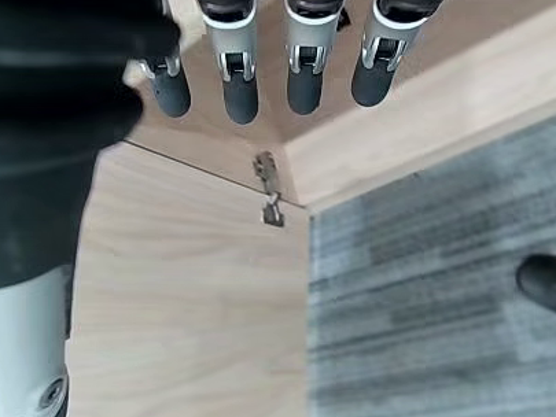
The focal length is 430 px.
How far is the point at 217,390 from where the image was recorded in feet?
1.406

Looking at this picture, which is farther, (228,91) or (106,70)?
(228,91)

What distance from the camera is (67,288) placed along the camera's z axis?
74mm

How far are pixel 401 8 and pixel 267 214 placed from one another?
16.81 inches

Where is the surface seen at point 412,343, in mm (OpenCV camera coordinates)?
(183, 186, 621)

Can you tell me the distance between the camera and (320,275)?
692 millimetres

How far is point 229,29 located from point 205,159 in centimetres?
32.2

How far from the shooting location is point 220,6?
0.110m

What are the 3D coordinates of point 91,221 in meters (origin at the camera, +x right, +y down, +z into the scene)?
(-0.138, 0.010, 0.305)

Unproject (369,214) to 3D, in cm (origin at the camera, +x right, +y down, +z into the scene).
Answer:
(13.7, 0.9, 67.4)

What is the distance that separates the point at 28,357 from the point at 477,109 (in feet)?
1.953

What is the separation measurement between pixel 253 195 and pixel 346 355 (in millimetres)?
301

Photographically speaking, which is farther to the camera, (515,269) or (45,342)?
(515,269)

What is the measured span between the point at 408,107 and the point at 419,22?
0.489 metres

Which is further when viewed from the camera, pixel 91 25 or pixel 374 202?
pixel 374 202

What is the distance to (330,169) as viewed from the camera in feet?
2.106

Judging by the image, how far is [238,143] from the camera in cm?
50.9

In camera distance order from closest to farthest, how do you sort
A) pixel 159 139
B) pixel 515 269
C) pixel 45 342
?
pixel 45 342 < pixel 159 139 < pixel 515 269

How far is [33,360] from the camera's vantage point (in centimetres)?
7.2

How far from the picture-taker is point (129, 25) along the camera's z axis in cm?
5.4

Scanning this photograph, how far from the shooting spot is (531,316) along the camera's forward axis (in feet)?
1.869

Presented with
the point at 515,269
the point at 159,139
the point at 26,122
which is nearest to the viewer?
the point at 26,122
